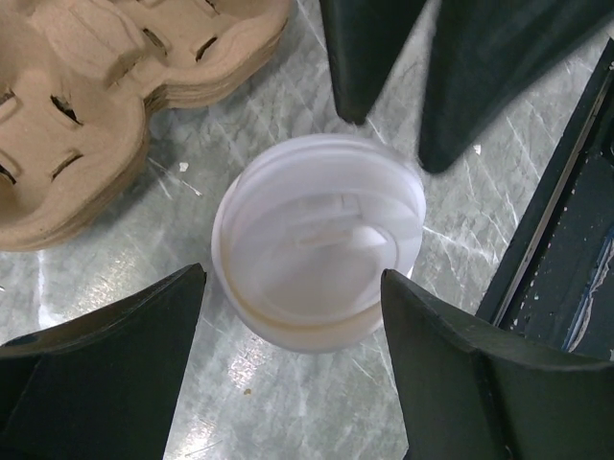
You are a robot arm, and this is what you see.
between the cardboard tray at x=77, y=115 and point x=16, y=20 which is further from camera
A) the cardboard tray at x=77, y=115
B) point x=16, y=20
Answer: A)
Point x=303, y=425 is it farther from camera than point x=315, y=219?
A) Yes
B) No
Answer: A)
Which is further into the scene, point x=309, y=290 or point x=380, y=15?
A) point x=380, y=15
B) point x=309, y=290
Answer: B)
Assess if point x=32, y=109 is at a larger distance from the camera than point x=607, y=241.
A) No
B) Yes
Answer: A)
